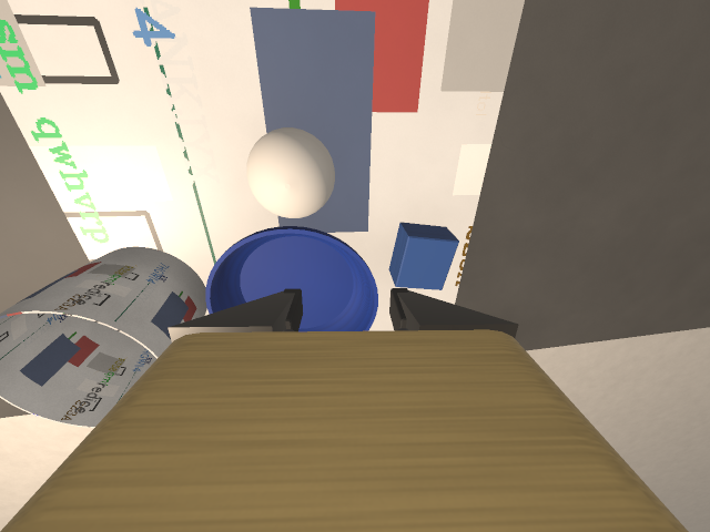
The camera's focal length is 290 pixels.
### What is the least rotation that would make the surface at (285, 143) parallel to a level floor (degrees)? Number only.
51

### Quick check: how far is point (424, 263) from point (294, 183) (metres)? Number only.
0.101

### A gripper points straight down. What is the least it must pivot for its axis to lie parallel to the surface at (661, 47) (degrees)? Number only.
90

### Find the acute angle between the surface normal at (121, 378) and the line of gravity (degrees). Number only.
86

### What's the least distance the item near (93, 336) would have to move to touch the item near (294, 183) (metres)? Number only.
0.080

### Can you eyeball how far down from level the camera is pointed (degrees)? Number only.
59

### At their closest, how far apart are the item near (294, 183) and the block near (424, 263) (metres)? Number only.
0.056

